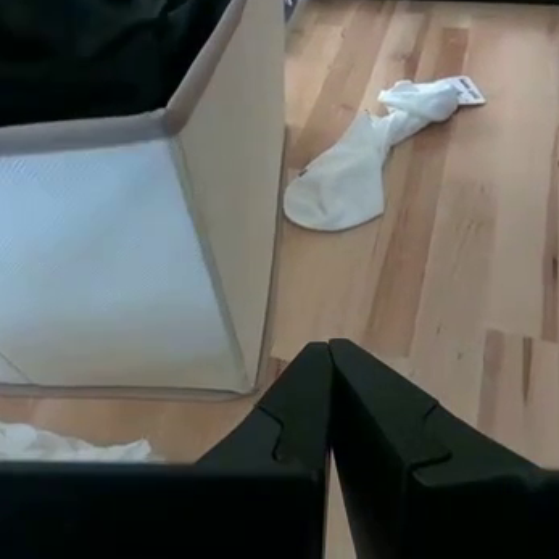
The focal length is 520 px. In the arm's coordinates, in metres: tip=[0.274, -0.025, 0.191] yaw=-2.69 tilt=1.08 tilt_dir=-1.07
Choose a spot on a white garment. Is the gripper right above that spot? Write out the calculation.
White garment: pixel (337, 195)
Where the gripper would land: below the image
Offset right in the image ≈ 0.025 m
Offset up in the image ≈ 0.286 m
Image right, in the arm's axes = (cos(yaw), sin(yaw)) = (cos(-2.69), sin(-2.69)) = (-0.900, -0.436)
Image up, in the arm's axes = (-sin(yaw), cos(yaw)) = (0.436, -0.900)
Move = offset right × image right + offset up × image up = 0.025 × (-0.900, -0.436) + 0.286 × (0.436, -0.900) = (0.102, -0.268) m
Target = tip + move = (0.274, -0.025) + (0.102, -0.268) = (0.376, -0.293) m
Distance to move = √(0.102² + (-0.268)²) = 0.287 m
Lined up (within 0.02 m)? 0.287 ≥ 0.02, so no
